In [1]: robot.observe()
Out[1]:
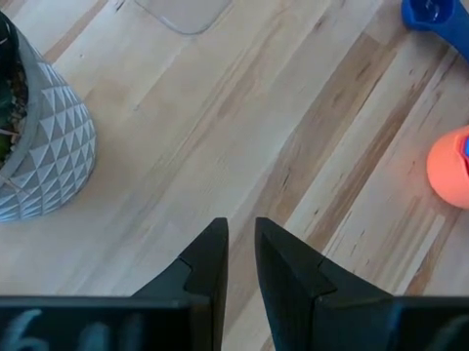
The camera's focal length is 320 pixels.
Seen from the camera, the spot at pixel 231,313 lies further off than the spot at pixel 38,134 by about 4.7 in.
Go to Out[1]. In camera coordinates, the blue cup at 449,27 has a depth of 13.1 in.
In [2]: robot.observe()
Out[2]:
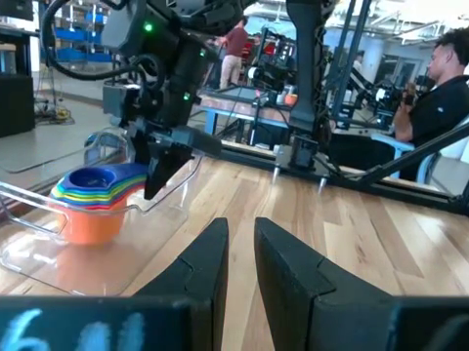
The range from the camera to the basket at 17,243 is 13.9 in.
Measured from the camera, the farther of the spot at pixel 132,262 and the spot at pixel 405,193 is the spot at pixel 405,193.
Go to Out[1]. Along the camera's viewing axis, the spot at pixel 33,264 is 10.4 in out.
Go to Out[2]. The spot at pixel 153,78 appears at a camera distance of 14.1 in.
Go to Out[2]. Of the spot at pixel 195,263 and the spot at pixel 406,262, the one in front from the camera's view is the spot at pixel 195,263.
